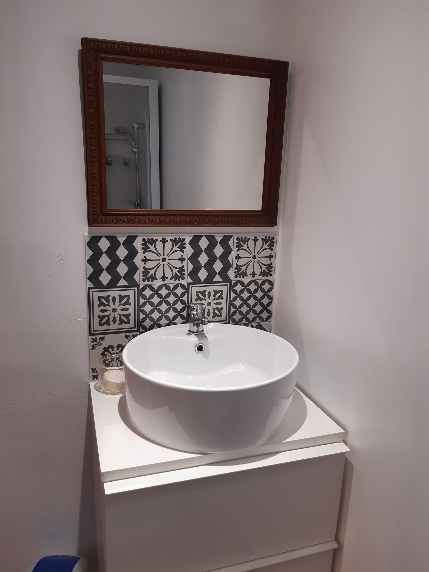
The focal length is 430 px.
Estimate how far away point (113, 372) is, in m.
1.244
